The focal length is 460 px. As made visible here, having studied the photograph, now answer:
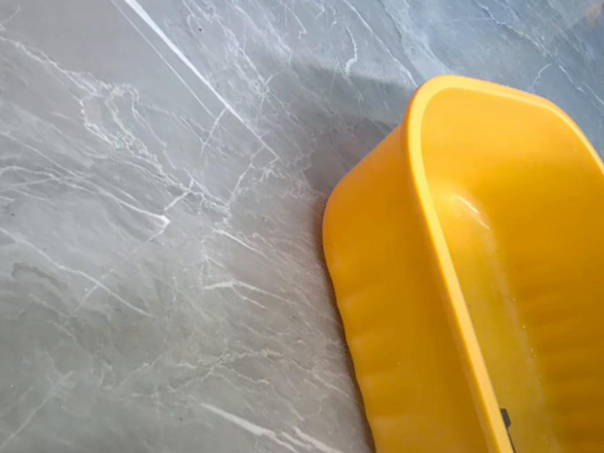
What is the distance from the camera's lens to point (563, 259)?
0.282 meters

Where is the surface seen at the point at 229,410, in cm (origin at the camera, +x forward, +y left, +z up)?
(16.1, 2.7, -6.4)

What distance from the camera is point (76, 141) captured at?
166 mm

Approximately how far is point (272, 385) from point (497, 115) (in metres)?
0.159

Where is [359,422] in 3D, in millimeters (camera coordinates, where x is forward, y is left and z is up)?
(195, -24, -80)

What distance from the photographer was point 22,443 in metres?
0.118

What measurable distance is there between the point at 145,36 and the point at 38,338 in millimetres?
132

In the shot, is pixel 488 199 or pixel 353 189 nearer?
pixel 353 189

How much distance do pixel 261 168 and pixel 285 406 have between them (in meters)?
0.100

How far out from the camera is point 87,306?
0.145 meters

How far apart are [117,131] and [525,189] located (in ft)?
0.739

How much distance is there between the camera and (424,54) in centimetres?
35.0

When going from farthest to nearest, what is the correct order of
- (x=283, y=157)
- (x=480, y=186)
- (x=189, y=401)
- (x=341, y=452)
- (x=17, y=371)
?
(x=480, y=186) > (x=283, y=157) > (x=341, y=452) > (x=189, y=401) > (x=17, y=371)

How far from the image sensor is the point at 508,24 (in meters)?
0.468

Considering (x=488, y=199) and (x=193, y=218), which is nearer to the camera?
(x=193, y=218)

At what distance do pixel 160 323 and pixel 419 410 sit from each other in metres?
0.098

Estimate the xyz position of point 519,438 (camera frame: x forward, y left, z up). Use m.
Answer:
(0.256, -0.117, -0.110)

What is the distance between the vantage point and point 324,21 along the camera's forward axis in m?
0.291

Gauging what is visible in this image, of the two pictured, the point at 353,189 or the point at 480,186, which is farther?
the point at 480,186

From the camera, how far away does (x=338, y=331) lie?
0.679 ft

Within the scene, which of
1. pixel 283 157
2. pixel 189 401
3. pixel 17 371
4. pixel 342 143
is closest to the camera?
pixel 17 371

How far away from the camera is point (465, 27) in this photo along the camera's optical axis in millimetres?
408

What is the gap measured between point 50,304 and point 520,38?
0.466 meters
